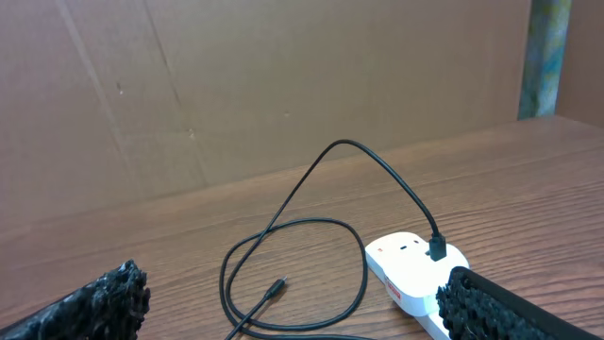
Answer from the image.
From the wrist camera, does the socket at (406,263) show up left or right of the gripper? Pretty sure it's right.
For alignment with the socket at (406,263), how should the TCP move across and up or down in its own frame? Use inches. In the end effector's frame, pointing the fingers straight at the socket at (406,263) calls for a shift of 3.7 inches right and 4.7 inches down.
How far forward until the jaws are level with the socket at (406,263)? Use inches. The socket at (406,263): 5.6 inches.
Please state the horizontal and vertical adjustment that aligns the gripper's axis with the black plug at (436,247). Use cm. The gripper should go 11.4 centimeters right and 9.6 centimeters down.
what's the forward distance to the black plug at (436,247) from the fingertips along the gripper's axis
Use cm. The black plug at (436,247): 13.5 centimeters.
